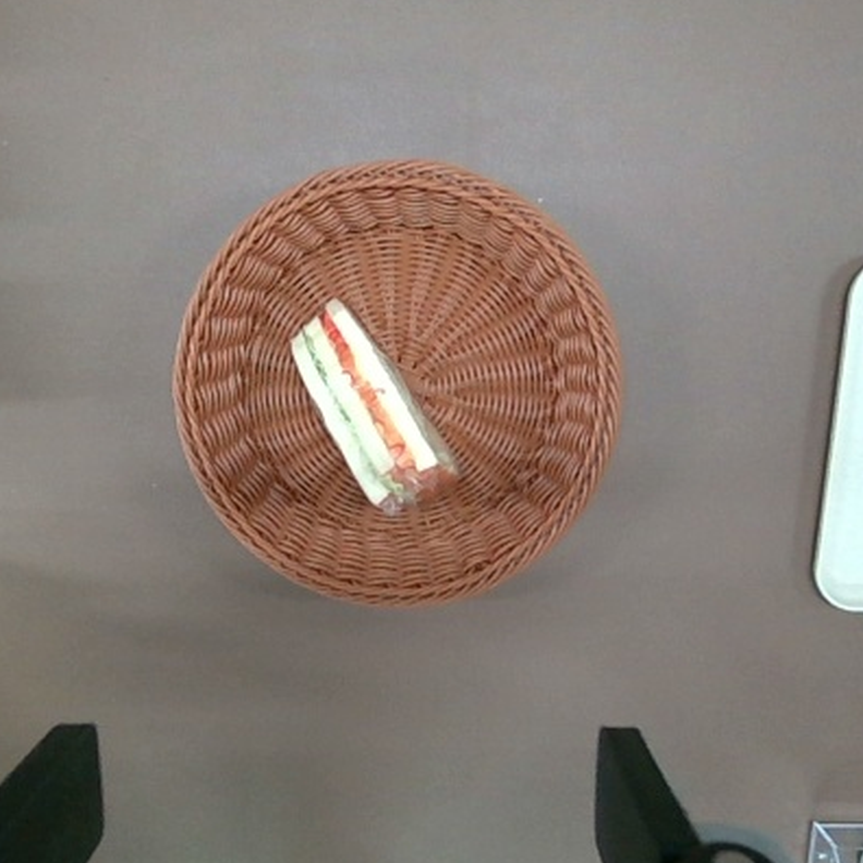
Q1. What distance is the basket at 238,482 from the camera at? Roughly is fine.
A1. 59 cm

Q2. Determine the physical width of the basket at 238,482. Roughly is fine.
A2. 29 cm

